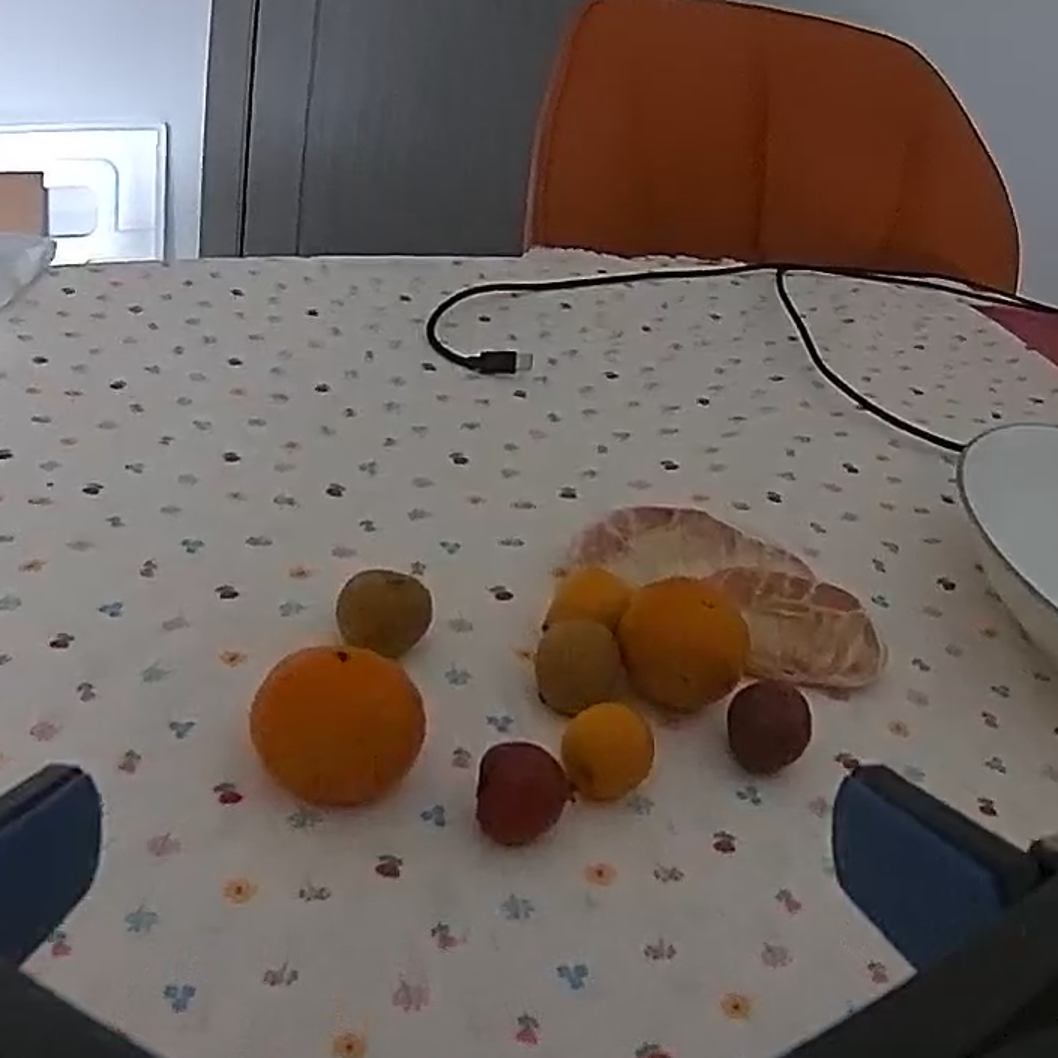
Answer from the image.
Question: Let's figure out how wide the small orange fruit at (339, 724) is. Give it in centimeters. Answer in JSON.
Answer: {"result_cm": 4.4}

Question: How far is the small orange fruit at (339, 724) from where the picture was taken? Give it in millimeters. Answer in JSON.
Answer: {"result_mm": 266}

